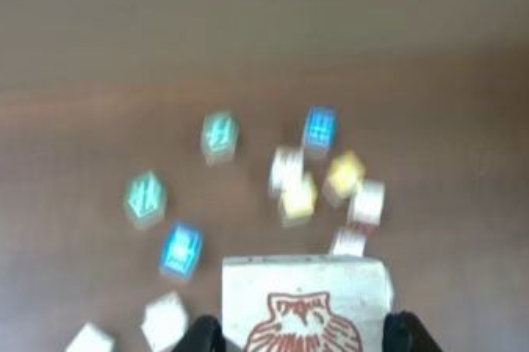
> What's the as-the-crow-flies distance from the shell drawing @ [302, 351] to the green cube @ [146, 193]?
Estimated: 15.5 inches.
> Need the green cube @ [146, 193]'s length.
That's around 2.0 inches.
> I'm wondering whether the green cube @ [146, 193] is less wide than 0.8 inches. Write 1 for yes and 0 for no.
0
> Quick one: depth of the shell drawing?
That's 3.8 inches.
